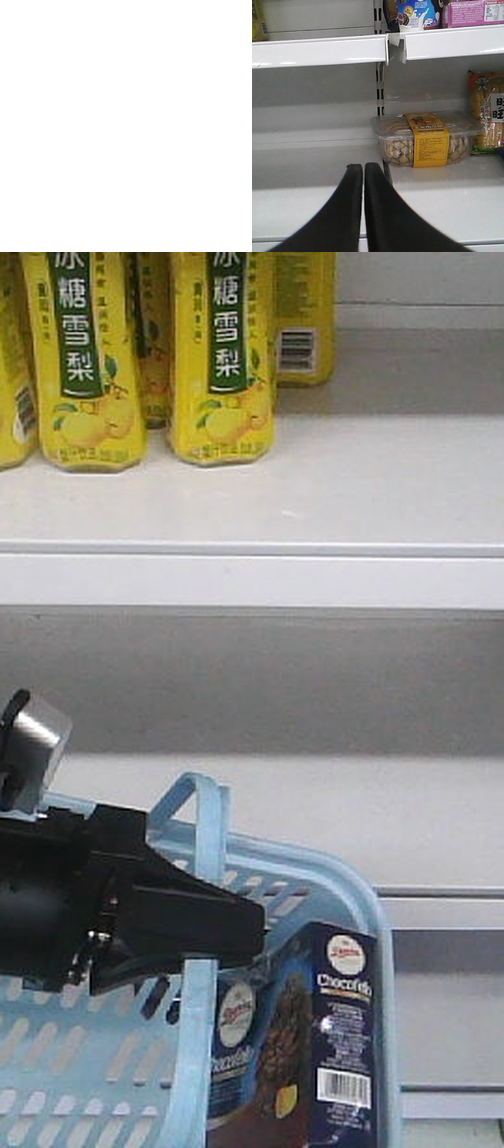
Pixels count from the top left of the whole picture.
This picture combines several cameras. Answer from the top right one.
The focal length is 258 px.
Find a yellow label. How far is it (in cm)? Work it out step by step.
Location: (425, 138)
Endpoints: (414, 141), (449, 135)
Span in pixels = sqrt((449 - 414)^2 + (141 - 135)^2) = 36 px
Actual span: about 7.6 cm
Distance = focal length * actual span / span in pixels = 258 * 7.6 / 36 = 54.5 cm
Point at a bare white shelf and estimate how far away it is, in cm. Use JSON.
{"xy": [288, 207], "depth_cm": 49.2}
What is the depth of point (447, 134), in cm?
54.8
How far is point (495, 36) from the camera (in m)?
0.29
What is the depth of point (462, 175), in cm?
55.4
